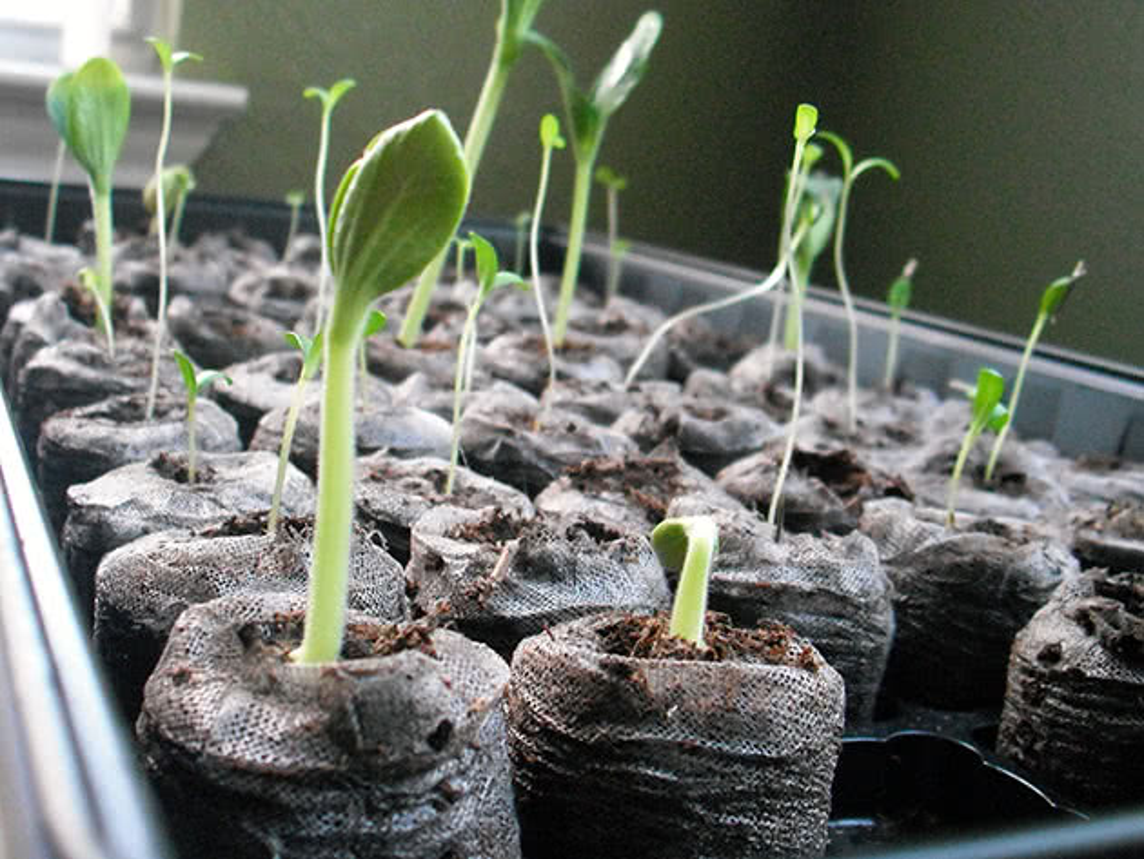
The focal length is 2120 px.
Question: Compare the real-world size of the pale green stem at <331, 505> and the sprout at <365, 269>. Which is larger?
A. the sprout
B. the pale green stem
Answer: A

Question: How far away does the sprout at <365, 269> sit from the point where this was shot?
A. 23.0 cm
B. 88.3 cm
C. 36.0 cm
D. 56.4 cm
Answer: A

